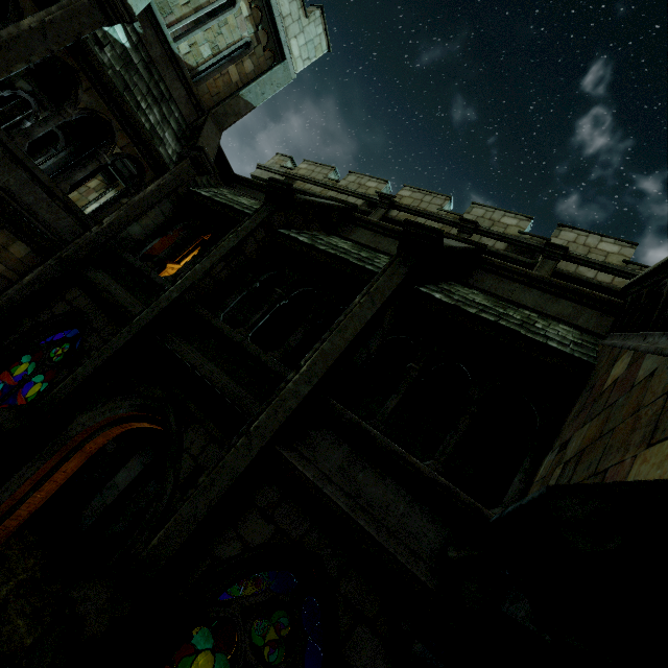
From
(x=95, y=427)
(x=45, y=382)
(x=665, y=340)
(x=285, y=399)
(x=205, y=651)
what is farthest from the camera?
(x=45, y=382)

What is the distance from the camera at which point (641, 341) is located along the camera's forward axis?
3.31 meters

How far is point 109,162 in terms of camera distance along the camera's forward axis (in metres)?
7.86

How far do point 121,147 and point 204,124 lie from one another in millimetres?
2552

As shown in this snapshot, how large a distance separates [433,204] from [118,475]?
13982 mm

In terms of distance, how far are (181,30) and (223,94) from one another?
369cm

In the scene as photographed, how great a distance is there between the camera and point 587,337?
5465mm

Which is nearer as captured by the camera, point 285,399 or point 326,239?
point 285,399

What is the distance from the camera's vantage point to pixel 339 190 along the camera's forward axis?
48.7 feet

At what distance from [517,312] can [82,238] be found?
9.43m

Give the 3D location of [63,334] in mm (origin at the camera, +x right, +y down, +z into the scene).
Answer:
(-5990, 12, 7387)

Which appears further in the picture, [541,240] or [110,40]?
[541,240]

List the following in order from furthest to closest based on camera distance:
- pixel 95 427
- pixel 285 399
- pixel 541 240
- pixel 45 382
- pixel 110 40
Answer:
1. pixel 45 382
2. pixel 541 240
3. pixel 110 40
4. pixel 95 427
5. pixel 285 399

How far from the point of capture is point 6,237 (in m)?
6.98

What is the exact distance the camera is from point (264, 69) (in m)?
10.8

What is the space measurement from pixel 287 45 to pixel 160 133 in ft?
18.9

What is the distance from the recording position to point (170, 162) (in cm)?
862

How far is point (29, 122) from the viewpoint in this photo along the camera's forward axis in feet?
34.2

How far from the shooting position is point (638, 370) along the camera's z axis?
2.52m

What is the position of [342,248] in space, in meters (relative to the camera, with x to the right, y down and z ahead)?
(0.19, -1.84, 7.22)

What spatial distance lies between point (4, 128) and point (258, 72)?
12.5 metres

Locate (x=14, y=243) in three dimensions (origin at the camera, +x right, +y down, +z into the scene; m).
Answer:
(-6.81, -1.92, 7.11)

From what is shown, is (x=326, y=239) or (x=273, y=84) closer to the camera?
(x=326, y=239)
